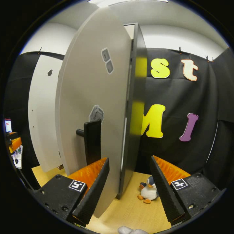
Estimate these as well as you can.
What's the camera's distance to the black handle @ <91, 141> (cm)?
Looks like 12.7 cm.
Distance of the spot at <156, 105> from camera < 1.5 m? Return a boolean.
True
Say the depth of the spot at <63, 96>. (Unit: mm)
I'd say 108 mm.
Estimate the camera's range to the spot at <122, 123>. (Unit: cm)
Its depth is about 33.3 cm.
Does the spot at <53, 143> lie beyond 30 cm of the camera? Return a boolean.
True
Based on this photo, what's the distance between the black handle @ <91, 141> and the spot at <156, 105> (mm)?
That's roughly 710 mm.
